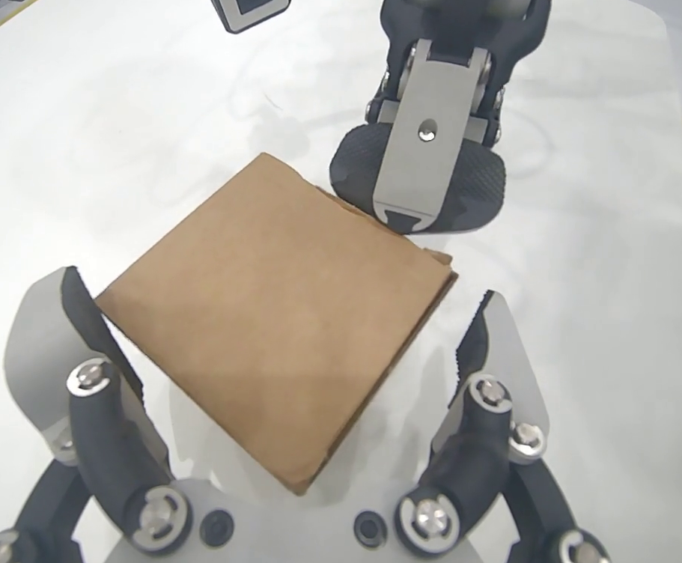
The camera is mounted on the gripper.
Q: Does the spot at (624, 472) lie beyond 24 centimeters of the camera? Return a boolean.
A: false
Q: Find the distance between the spot at (230, 447) and the camera. Use a full sentence.
A: Measured from the camera, the spot at (230, 447) is 15.8 centimeters away.
Q: Tell me if the spot at (597, 182) is nearer to the camera than 44 centimeters. Return a boolean.
A: true
